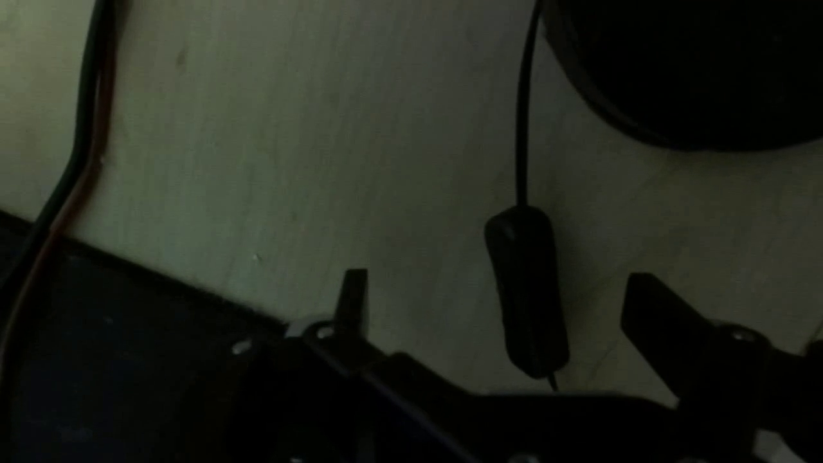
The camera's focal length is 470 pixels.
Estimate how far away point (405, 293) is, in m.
0.172
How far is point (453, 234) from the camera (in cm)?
16.4
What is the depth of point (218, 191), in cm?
16.0
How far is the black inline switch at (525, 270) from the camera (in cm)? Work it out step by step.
Real span ≈ 5.9 cm
Opposite edges: (513, 207), (546, 377)
Apparent span = √((546 - 513)² + (377 - 207)²) = 173 px
Depth = focal length × real span / apparent span = 470 × 5.9 / 173 = 16.0 cm
